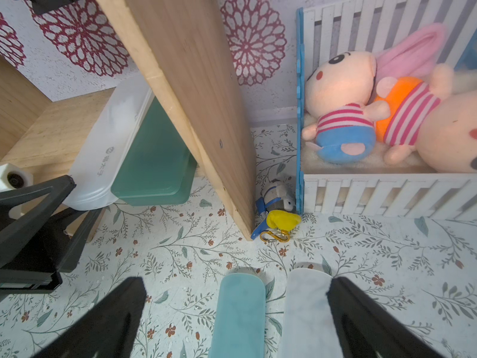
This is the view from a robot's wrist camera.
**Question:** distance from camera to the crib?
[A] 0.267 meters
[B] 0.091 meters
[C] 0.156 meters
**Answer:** [A] 0.267 meters

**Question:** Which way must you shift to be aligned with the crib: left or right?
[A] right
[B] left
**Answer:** [A] right

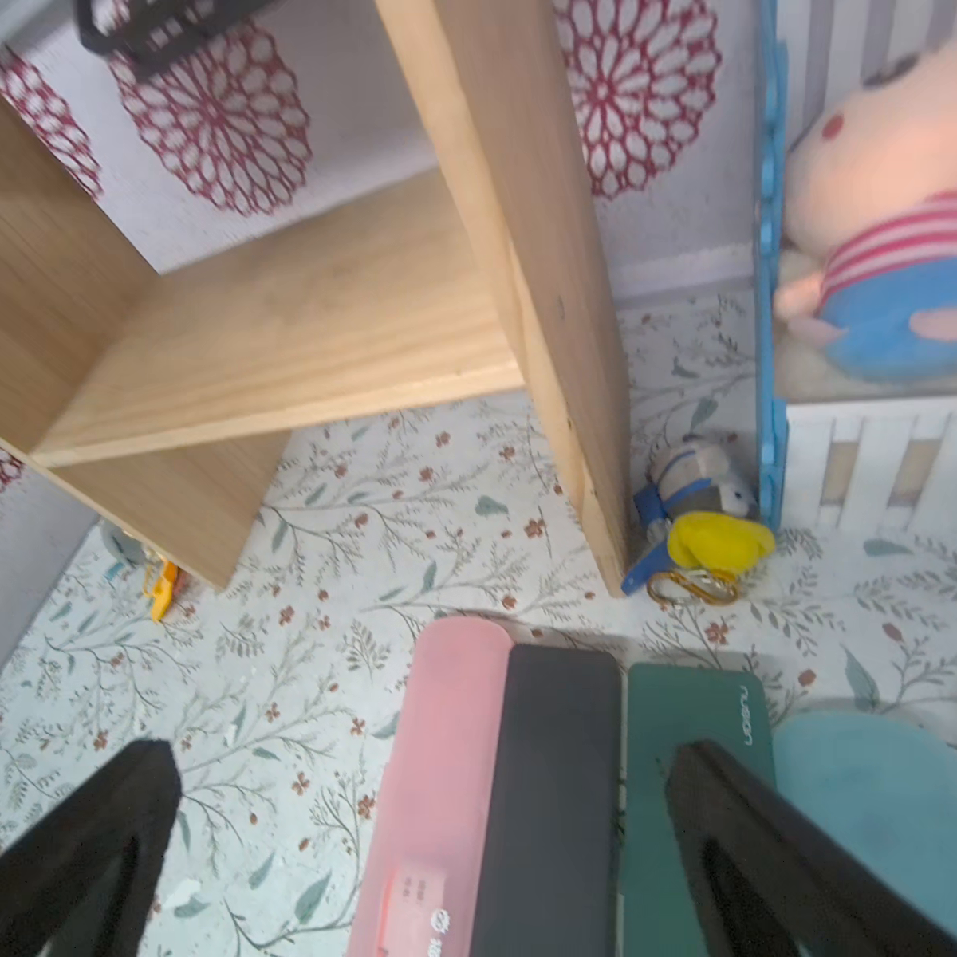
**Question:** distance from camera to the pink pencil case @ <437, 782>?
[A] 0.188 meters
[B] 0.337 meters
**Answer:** [B] 0.337 meters

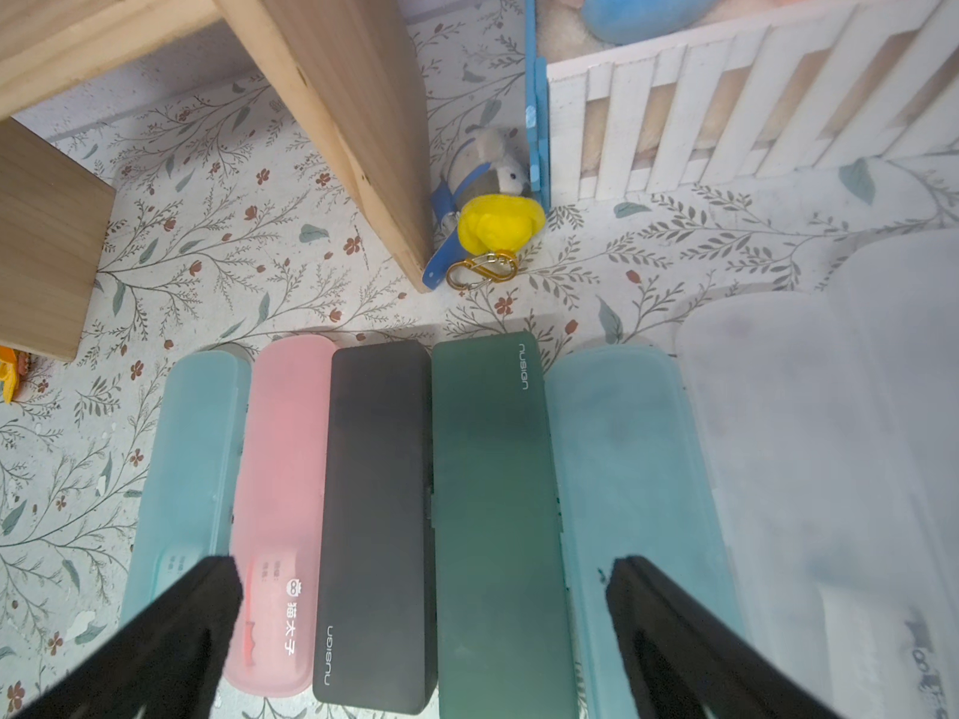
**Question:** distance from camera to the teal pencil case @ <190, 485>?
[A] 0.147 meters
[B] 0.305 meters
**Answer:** [B] 0.305 meters

